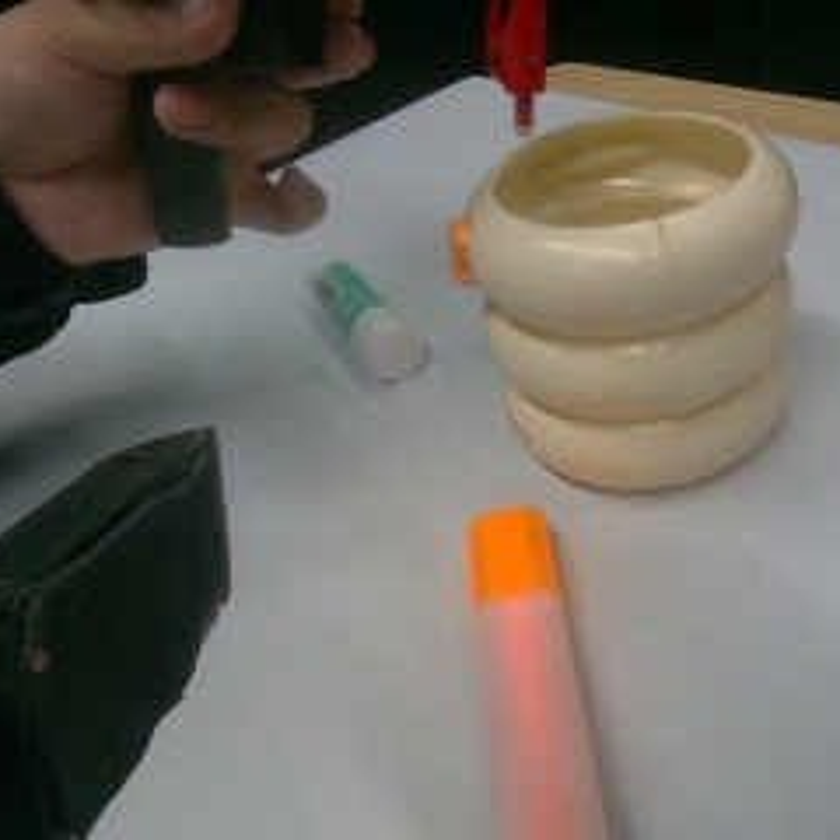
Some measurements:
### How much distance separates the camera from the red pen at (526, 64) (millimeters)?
206 mm

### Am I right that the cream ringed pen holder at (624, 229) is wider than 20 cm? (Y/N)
N

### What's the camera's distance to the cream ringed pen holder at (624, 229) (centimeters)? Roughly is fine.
20 cm

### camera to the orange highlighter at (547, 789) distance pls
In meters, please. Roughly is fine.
0.18 m

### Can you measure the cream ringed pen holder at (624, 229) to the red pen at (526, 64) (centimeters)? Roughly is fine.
5 cm

